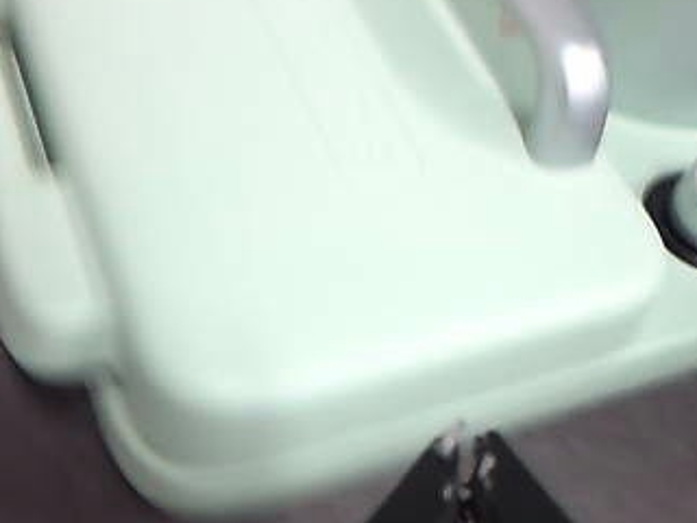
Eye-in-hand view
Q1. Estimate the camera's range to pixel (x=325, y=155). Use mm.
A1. 294

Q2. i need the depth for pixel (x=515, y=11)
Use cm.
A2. 30.2

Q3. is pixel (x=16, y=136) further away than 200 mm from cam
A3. yes

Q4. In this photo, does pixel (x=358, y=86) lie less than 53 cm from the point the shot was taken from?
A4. yes

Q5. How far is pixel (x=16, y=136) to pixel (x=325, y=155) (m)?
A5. 0.088

